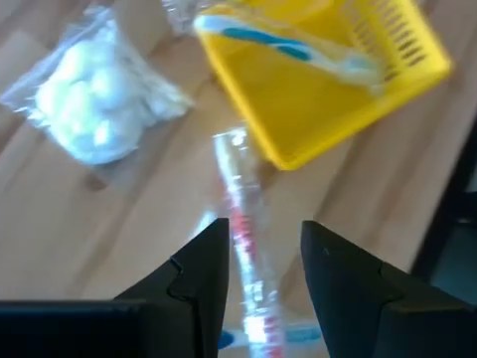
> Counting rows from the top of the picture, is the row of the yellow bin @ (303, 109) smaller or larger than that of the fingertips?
Smaller.
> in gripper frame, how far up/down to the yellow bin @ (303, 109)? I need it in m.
Up by 0.020 m.
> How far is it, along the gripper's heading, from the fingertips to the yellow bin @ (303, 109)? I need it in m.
0.173 m.
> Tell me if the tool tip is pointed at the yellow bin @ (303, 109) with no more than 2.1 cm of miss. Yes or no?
No.
